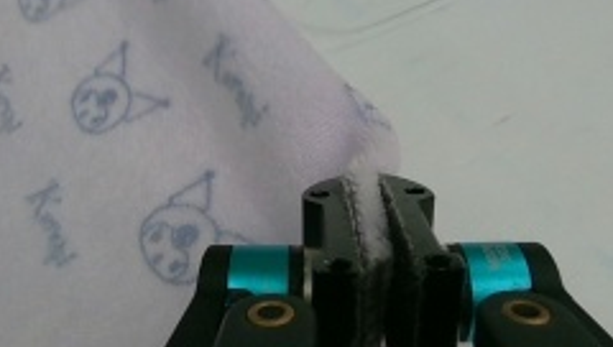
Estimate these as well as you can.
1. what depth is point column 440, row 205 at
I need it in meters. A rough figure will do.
0.17 m
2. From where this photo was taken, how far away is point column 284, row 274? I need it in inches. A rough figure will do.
3 in
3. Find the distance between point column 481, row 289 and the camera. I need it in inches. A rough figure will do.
3 in
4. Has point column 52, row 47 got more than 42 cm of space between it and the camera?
nope
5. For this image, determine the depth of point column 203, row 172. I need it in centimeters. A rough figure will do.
17 cm
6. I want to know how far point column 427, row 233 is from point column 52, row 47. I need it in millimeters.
167 mm
